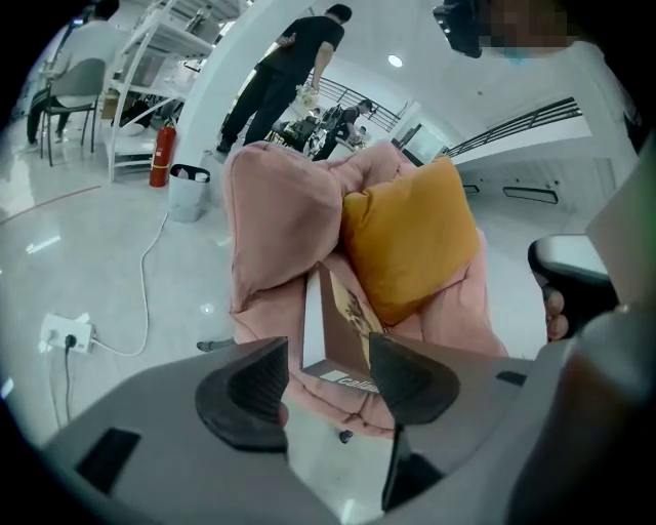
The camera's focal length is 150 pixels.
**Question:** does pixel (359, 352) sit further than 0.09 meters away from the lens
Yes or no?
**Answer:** Yes

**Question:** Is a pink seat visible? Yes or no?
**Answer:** Yes

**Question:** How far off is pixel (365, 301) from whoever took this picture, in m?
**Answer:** 0.394 meters

